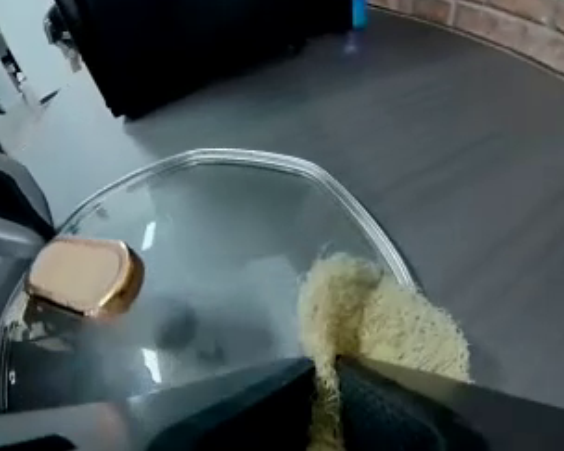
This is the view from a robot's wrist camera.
Operator: Give the range difference of the spot at 371,64 relative to the spot at 351,114.
A. 1.2 in
B. 0.3 in
C. 2.7 in
D. 0.6 in
Robot: C
Operator: What is the Euclidean distance between the spot at 262,344 and the spot at 371,64?
A. 51.4 in
B. 27.1 in
C. 14.3 in
Robot: C
Operator: The spot at 527,23 vs the spot at 192,290, which is nearer the lens?
A. the spot at 192,290
B. the spot at 527,23
Robot: A
